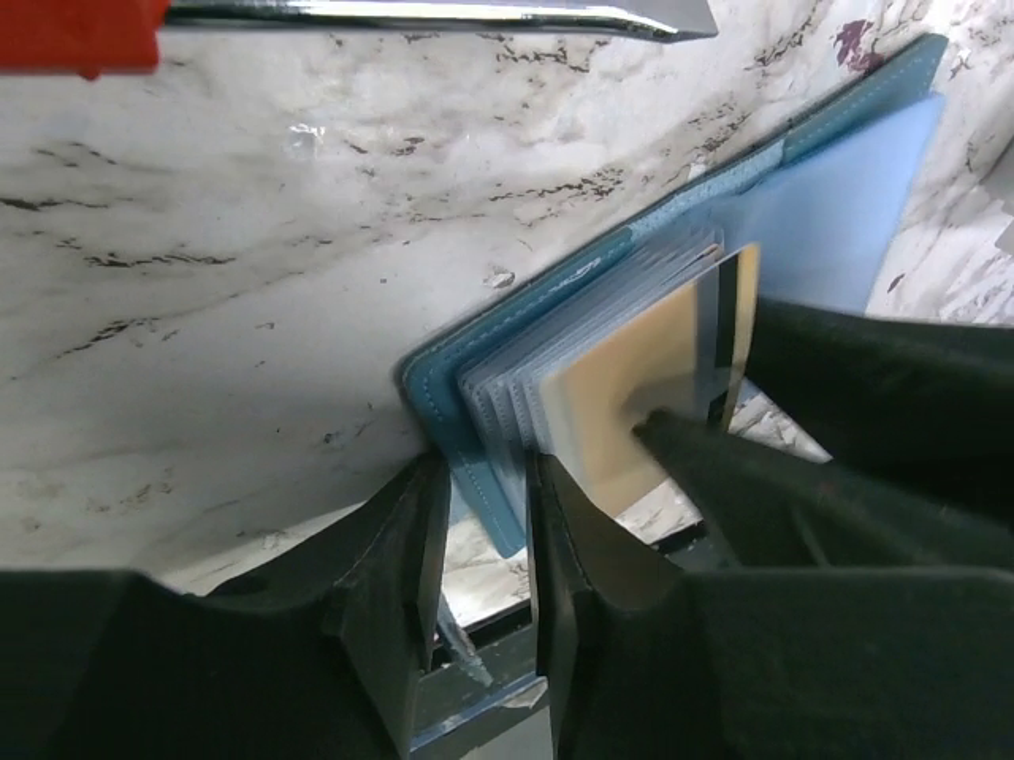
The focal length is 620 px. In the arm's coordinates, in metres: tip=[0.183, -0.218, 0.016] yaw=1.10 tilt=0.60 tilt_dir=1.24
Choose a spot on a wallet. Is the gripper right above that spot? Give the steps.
Wallet: at (818, 193)
Where the gripper would land: (481, 463)
Error right in the image ≈ 0.104 m
Error up in the image ≈ 0.040 m
Image right, in the arm's axes = (cos(yaw), sin(yaw)) = (cos(1.10), sin(1.10)) = (0.454, 0.891)
Image up, in the arm's axes = (-sin(yaw), cos(yaw)) = (-0.891, 0.454)
Move = error right × image right + error up × image up = 0.104 × (0.454, 0.891) + 0.040 × (-0.891, 0.454) = (0.012, 0.111) m
New position = tip + move = (0.183, -0.218) + (0.012, 0.111) = (0.195, -0.107) m
Distance to move = √(0.012² + 0.111²) = 0.112 m
Lined up (within 0.02 m)? 0.112 ≥ 0.02, so no
